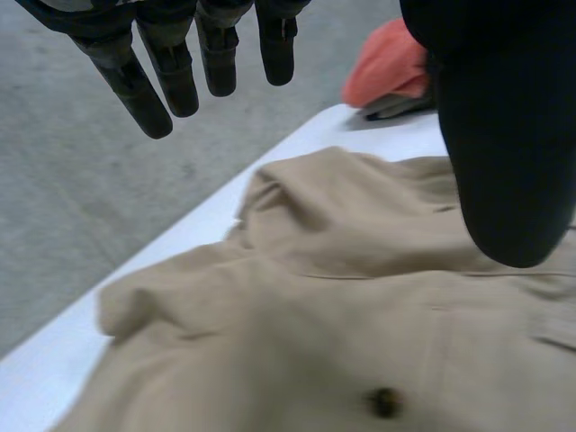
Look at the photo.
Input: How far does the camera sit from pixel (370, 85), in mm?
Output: 601 mm.
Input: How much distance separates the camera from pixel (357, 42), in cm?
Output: 104.6 cm.
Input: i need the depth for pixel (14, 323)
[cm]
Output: 53.8 cm.
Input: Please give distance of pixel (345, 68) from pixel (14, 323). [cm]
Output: 96.2 cm.
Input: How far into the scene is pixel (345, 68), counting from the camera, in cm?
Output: 101.8 cm.
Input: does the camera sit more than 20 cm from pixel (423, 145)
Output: Yes.
